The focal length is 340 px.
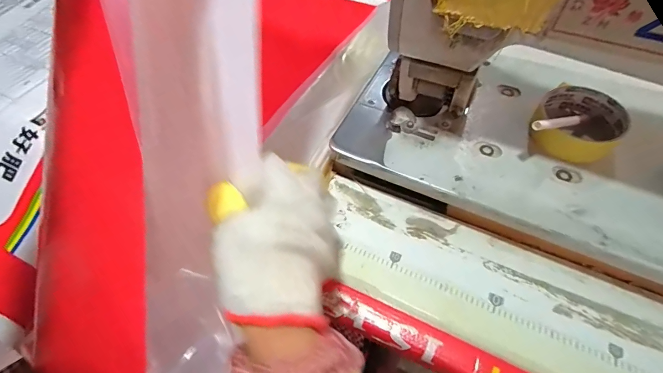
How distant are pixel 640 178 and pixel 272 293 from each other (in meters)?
0.363

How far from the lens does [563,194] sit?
32.4cm

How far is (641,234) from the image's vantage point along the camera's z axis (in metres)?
0.296

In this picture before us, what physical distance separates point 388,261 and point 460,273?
0.233ft

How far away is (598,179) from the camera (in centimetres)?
33.2

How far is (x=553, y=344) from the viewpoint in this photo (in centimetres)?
30.1

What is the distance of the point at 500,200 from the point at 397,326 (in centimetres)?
15.2

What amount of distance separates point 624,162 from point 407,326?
0.269 metres

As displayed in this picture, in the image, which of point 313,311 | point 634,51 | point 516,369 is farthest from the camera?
point 516,369

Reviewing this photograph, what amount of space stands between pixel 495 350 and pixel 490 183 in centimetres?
15.1

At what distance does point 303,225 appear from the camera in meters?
0.213

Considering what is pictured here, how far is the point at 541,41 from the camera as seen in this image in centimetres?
25.1

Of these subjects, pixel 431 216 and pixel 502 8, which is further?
pixel 431 216

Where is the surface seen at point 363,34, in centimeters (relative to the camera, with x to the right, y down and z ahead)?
(4.8, -22.8, 51.2)

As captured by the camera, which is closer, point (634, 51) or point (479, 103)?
point (634, 51)

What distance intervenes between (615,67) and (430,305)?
0.779 ft

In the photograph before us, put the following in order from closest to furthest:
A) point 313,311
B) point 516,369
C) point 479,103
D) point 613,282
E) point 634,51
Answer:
point 313,311, point 634,51, point 516,369, point 613,282, point 479,103

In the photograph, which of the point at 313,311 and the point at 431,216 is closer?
the point at 313,311

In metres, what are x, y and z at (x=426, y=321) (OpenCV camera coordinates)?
(0.087, 0.123, 0.312)

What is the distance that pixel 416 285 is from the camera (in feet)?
1.097

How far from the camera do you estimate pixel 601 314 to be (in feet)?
1.028

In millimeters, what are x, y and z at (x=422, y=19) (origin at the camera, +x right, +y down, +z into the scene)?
(76, -139, 286)

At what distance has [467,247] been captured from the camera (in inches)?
13.98
